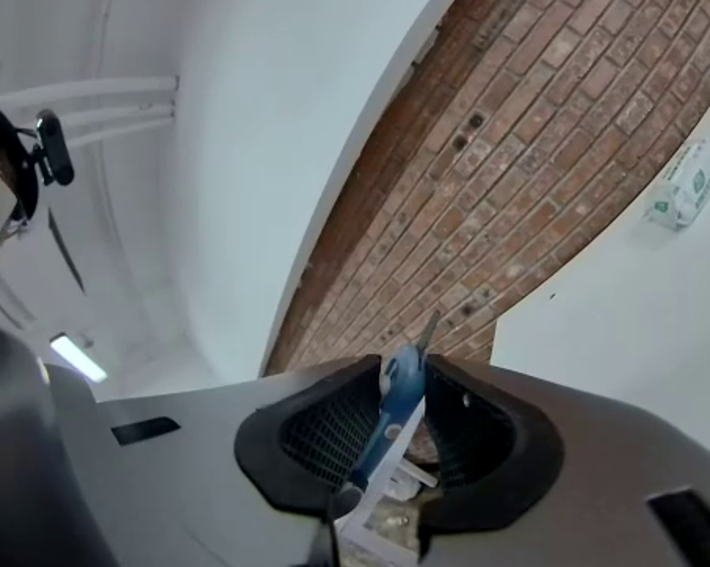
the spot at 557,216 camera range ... 43 cm.
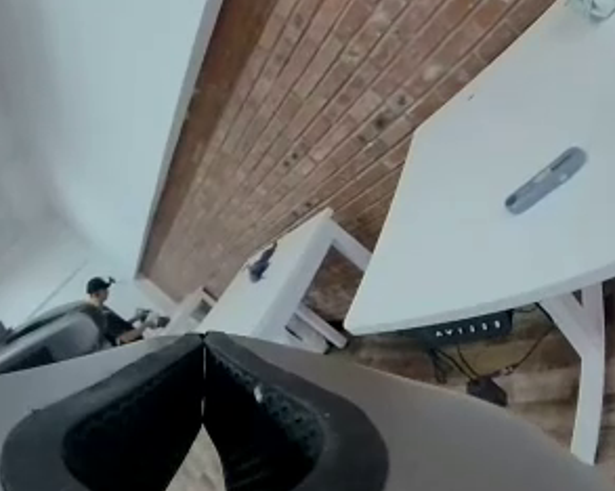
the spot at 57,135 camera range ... 166 cm.
